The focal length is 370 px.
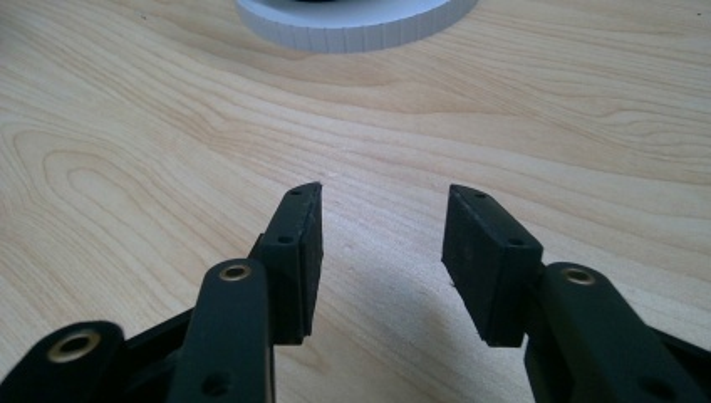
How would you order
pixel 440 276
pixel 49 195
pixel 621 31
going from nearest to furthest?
1. pixel 440 276
2. pixel 49 195
3. pixel 621 31

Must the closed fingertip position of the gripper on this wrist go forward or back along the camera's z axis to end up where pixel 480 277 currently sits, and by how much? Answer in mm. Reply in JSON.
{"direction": "back", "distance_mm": 30}

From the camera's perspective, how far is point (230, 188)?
0.518 ft

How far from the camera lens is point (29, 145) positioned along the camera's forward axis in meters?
0.186

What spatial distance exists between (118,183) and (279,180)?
76mm

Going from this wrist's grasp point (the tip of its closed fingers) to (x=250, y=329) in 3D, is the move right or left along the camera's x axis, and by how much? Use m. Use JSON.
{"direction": "left", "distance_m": 0.025}

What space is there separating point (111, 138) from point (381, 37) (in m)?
0.150

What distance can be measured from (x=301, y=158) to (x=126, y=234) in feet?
0.258

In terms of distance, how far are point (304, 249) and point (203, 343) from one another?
2.9 centimetres

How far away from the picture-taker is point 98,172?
0.561ft

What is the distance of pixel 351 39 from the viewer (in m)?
0.198

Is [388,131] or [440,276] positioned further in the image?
[388,131]

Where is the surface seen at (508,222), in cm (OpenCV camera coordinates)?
(3.5, 0.5, 8.2)

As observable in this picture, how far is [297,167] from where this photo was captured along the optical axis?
16.1cm

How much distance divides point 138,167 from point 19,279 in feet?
0.205

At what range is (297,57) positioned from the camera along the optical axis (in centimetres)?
20.5

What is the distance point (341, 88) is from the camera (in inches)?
7.38

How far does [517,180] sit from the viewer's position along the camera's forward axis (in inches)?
5.78

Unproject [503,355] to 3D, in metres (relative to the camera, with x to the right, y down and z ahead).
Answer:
(0.046, 0.048, 0.112)

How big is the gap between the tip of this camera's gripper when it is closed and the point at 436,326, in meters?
0.039

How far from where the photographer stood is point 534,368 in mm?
70

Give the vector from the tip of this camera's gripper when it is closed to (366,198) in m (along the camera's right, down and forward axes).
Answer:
(-0.004, -0.007, 0.036)

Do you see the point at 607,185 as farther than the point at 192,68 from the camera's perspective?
No

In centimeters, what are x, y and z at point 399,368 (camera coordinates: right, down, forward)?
(1.4, 5.2, 11.3)

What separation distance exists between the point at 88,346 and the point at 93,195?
0.136 m

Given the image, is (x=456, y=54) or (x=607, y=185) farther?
(x=456, y=54)

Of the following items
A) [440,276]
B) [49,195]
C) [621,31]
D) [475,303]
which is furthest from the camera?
[621,31]
